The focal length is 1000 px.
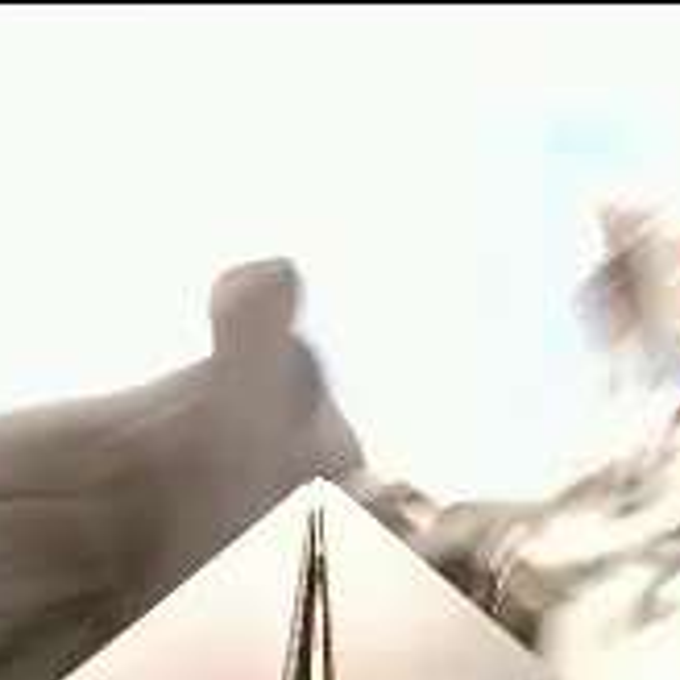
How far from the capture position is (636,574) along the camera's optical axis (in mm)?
722

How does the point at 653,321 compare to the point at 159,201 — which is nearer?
the point at 159,201

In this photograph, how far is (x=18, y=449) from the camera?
1.590ft

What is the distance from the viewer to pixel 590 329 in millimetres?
755

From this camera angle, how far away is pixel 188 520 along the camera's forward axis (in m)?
0.527

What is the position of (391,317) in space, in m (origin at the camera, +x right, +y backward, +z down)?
(0.034, -0.649, -0.015)

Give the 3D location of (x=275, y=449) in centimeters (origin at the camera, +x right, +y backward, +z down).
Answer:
(-3.7, -57.1, 6.3)

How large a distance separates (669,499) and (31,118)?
53.2 cm

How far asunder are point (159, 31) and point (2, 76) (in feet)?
0.352

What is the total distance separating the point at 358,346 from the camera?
627 millimetres

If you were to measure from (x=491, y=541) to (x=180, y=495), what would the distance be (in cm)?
22.5

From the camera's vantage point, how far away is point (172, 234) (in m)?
0.573

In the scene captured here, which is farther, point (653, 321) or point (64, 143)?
point (653, 321)

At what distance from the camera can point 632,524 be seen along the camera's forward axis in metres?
0.731

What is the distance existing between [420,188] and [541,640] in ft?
1.028

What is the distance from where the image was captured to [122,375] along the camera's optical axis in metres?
0.529

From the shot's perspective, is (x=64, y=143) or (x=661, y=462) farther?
(x=661, y=462)

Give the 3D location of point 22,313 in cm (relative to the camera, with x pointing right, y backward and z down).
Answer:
(-16.3, -50.9, -1.4)

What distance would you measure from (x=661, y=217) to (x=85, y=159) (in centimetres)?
49.8

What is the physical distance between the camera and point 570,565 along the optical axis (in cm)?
68.5

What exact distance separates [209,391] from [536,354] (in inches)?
10.53
